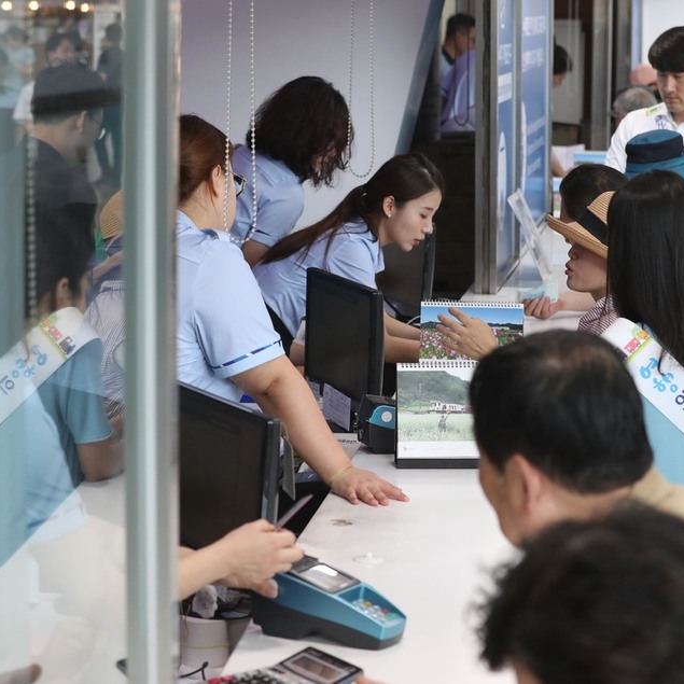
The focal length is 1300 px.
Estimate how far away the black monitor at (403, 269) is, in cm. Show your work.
Edges: (427, 235), (418, 319)
True size ≈ 29.1 cm
Apparent size = √((427 - 418)² + (319 - 235)²) = 84 px
Distance = focal length × true size / apparent size = 1300 × 29.1 / 84 = 450.4 cm
